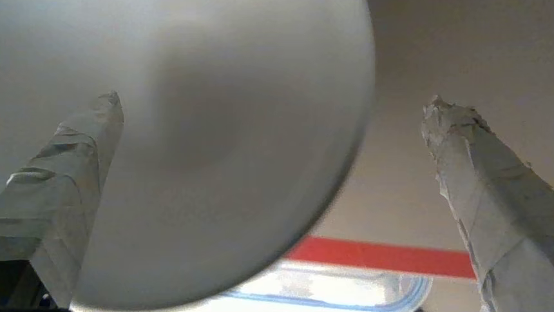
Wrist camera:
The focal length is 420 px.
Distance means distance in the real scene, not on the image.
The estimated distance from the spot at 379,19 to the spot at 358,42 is 5.8 centimeters.
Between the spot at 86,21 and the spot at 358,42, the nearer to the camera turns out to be the spot at 358,42.
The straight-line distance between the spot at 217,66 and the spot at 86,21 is 4.5 centimeters.
